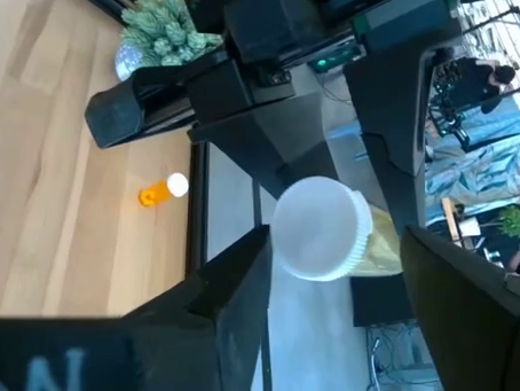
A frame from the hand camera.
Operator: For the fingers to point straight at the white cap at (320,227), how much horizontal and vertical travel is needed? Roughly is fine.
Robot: left 0 centimetres, up 1 centimetre
